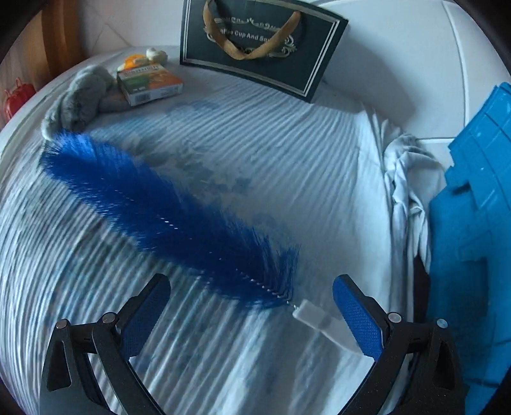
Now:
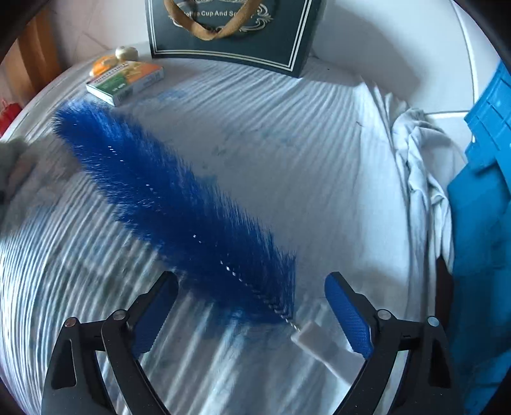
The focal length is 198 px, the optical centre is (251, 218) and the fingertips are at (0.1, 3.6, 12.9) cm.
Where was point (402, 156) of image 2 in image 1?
[389, 176]
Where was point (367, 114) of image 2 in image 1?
[365, 139]
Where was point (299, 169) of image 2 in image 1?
[311, 182]
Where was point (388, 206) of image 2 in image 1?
[376, 213]
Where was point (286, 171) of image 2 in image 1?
[300, 182]
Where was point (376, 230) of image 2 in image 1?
[365, 230]
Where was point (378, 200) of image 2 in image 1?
[368, 209]
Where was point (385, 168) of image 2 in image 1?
[375, 184]
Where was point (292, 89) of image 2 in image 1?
[305, 113]
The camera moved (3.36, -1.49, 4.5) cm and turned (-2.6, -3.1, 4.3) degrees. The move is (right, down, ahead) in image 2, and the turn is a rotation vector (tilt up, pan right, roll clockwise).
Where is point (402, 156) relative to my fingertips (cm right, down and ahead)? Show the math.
Match in image 1: (389, 176)
Lens distortion: too large to triangulate
Estimated depth ~ 15.8 cm
Right of the camera ~ 16.1 cm
Down from the camera ~ -6.6 cm
From the fingertips = (right, down, depth) - fingertips = (16.1, -6.6, 15.8) - (0.1, 3.6, 12.9) = (16.0, -10.2, 2.9) cm
Between the fingers? no
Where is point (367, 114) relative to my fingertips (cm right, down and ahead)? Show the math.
Match in image 1: (365, 139)
Lens distortion: too large to triangulate
Estimated depth ~ 21.0 cm
Right of the camera ~ 15.9 cm
Down from the camera ~ -14.2 cm
From the fingertips = (right, down, depth) - fingertips = (15.9, -14.2, 21.0) - (0.1, 3.6, 12.9) = (15.8, -17.8, 8.1) cm
Between the fingers? no
